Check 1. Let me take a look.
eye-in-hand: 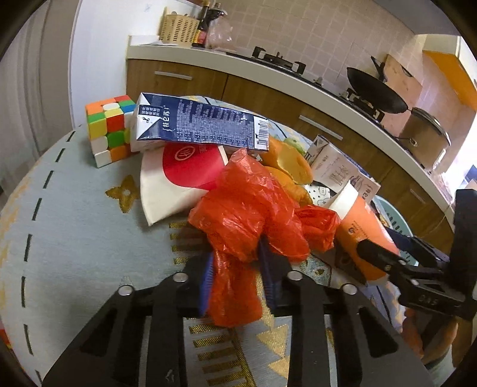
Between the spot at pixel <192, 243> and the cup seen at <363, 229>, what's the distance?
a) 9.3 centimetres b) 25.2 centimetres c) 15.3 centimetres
c
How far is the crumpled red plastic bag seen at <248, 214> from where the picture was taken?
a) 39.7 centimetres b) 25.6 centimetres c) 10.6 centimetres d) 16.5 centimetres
c
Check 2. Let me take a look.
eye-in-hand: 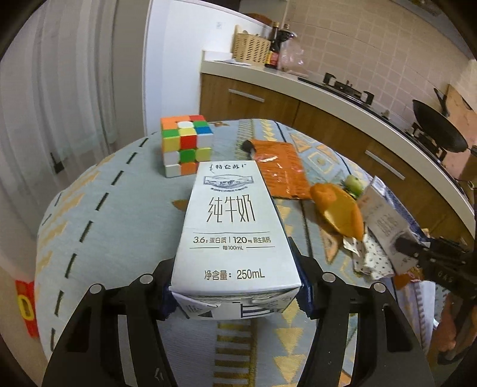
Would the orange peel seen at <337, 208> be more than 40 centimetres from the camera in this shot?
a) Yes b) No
b
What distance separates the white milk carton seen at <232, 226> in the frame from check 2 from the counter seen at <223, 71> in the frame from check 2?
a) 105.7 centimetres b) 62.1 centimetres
b
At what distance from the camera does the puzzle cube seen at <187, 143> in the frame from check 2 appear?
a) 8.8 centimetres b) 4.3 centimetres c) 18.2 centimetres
c
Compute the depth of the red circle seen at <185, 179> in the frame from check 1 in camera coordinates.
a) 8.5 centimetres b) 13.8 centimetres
b
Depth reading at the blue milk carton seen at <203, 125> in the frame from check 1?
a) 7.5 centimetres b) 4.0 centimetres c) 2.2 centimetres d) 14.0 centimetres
d
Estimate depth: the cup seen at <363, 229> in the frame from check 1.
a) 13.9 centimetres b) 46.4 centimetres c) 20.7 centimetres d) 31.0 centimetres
a
